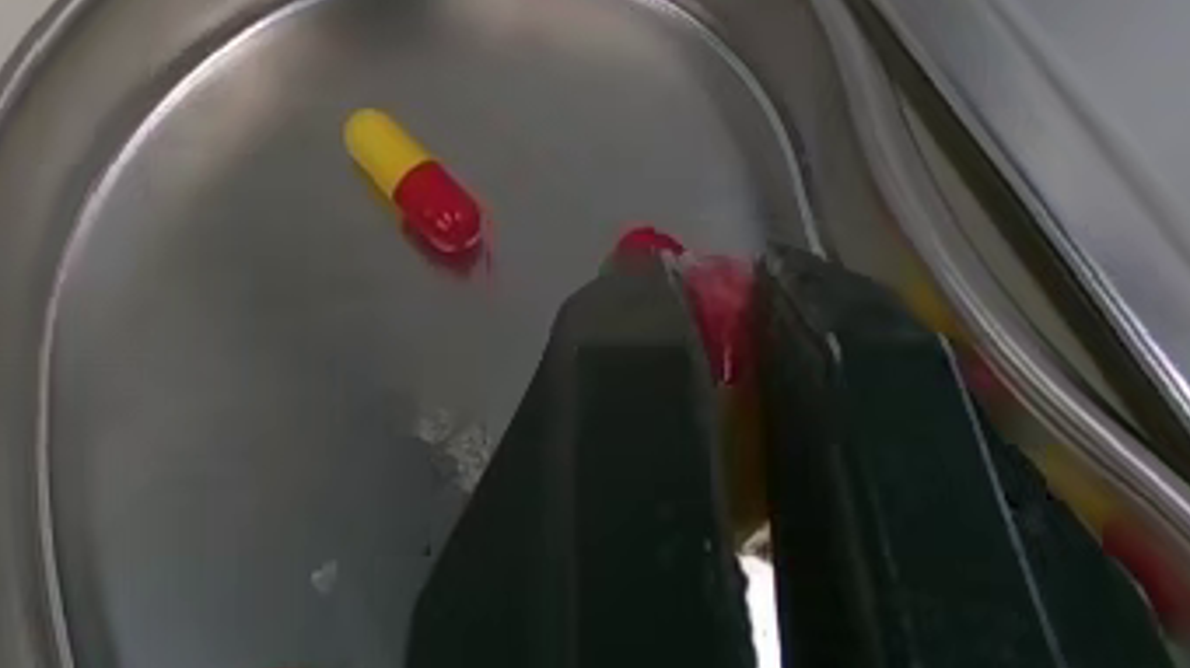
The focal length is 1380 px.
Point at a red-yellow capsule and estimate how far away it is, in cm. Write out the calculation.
Location: (400, 166)
Endpoints: (348, 120), (474, 246)
Size in pixels = √((474 − 348)² + (246 − 120)²) = 178 px
True size ≈ 2.2 cm
Distance from the camera = focal length × true size ÷ size in pixels = 1380 × 2.2 ÷ 178 = 17.1 cm
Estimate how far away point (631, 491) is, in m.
0.068
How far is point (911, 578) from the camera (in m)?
0.063
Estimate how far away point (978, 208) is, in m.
0.153
